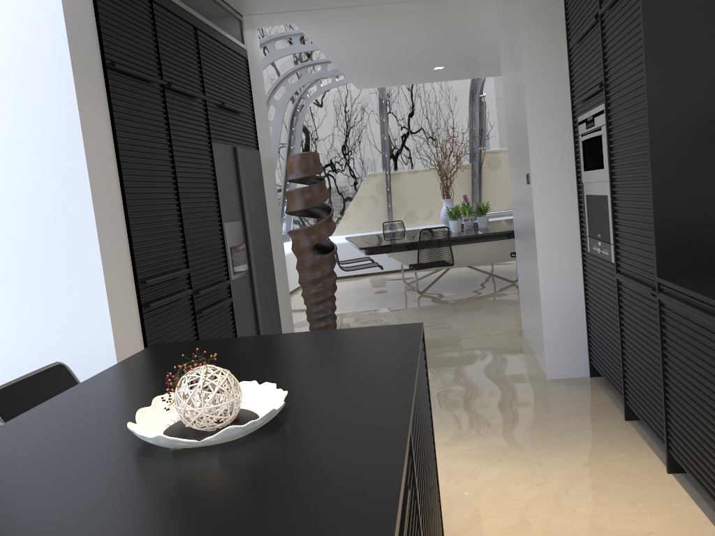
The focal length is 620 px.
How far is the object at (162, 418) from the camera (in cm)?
134.3
